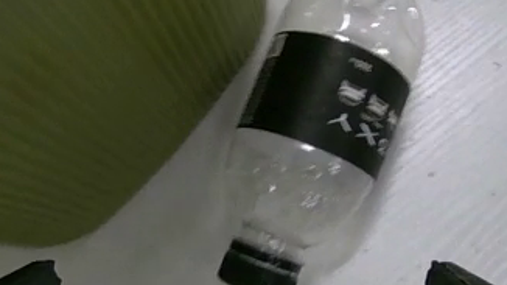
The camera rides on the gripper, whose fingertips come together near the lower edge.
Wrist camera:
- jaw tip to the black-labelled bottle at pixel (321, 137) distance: 87 millimetres
